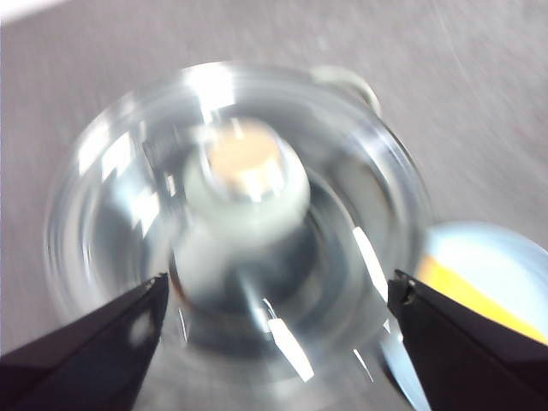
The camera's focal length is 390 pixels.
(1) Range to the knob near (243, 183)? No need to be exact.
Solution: 193 mm.
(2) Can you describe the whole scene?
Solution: A blurry, shiny silver lid or pot sits on a grey surface, with a pale knob that has a tan top at its centre. At the right is part of a light blue, rounded object with something yellow on it. Two dark gripper fingers reach in from the lower left and lower right.
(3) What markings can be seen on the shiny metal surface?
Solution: Bright white streaks of reflected light
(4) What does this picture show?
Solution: It shows a shiny round metal lid or pot with a pale knob in the middle, on a grey surface, with part of a light blue item holding something yellow beside it.
